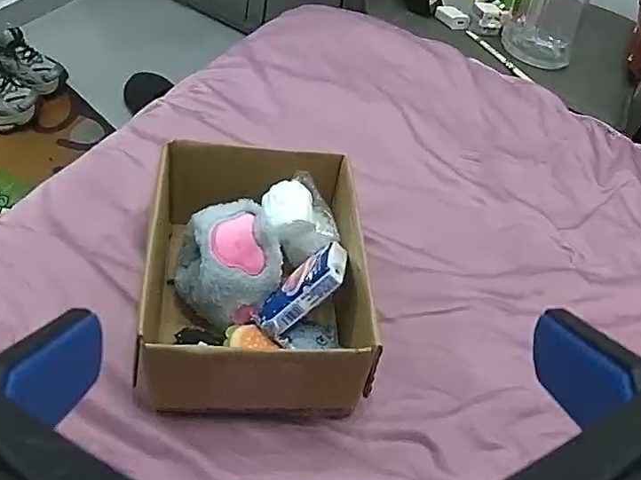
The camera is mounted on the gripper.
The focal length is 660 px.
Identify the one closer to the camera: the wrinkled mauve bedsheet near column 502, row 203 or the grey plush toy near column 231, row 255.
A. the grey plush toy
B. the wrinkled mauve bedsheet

A

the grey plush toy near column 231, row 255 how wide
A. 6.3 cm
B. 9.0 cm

B

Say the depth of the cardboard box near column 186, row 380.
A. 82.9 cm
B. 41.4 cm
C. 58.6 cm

B

